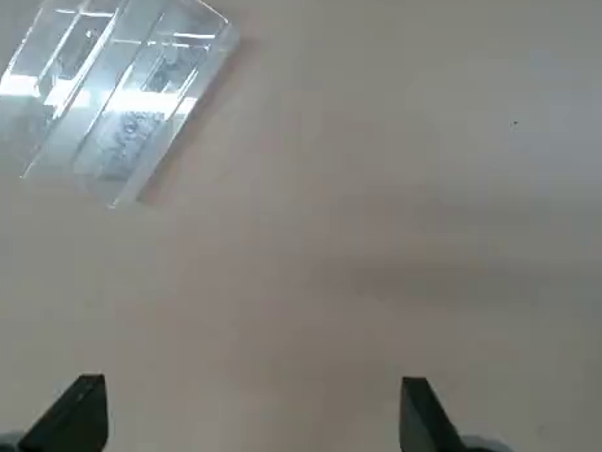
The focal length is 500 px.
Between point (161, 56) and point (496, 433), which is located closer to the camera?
point (161, 56)

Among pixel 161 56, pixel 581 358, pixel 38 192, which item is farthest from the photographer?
pixel 581 358

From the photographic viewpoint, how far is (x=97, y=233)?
0.615 meters

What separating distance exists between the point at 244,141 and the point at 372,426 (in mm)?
402

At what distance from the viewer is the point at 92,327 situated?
634 millimetres

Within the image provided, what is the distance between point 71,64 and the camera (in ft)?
1.621

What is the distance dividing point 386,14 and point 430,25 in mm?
53

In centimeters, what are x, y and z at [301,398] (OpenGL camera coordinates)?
(0.0, -22.3, -65.3)

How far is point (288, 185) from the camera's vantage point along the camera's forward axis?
2.003ft

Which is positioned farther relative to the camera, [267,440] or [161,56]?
[267,440]

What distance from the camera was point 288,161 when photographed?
0.606m

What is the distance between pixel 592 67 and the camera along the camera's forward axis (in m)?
0.596

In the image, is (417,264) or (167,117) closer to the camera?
(167,117)

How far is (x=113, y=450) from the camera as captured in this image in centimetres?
66.0

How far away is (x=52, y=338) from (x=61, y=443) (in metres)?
0.595

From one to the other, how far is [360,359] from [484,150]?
0.300 m

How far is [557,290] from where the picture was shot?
2.088ft

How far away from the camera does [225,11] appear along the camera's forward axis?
0.578 meters

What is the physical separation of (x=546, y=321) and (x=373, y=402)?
242mm

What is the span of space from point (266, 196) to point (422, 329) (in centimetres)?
26.0

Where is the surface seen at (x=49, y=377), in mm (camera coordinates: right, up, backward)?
(-329, -198, -643)

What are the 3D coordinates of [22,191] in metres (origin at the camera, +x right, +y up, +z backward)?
(-0.344, 0.043, -0.606)

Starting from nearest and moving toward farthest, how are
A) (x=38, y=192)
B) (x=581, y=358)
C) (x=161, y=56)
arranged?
(x=161, y=56)
(x=38, y=192)
(x=581, y=358)
